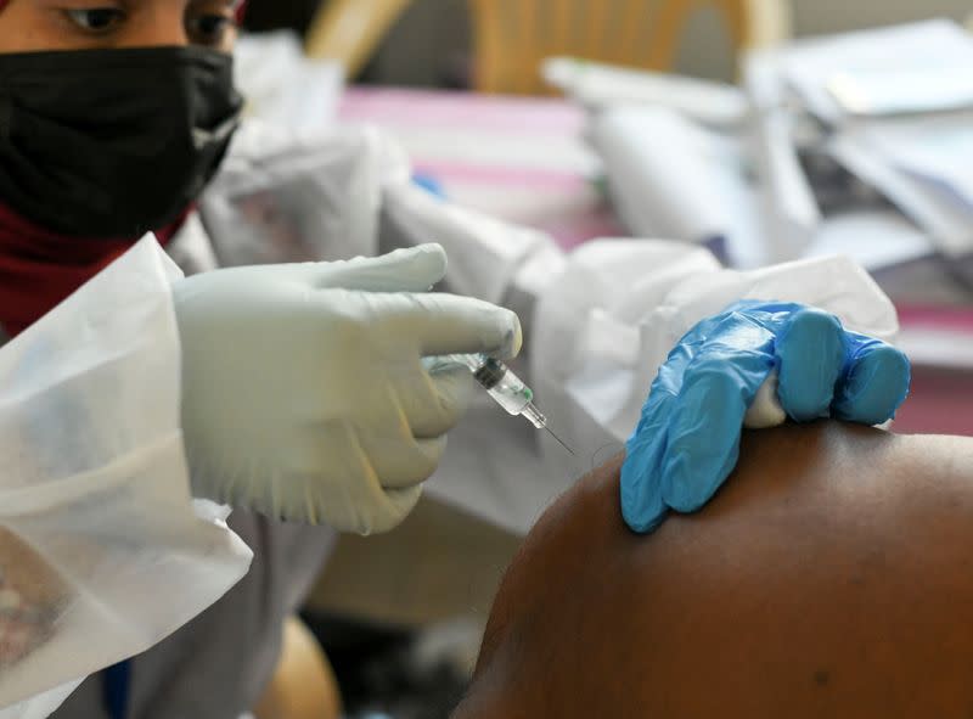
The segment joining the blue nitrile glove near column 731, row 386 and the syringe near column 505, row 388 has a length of 10.7 centimetres.
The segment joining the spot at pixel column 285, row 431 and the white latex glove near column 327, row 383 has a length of 2.5 centimetres.
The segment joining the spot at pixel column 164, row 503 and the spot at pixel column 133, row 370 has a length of 5.3 centimetres.
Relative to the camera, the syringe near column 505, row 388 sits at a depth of 74.2 centimetres.
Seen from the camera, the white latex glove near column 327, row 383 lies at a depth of 67.9 centimetres.
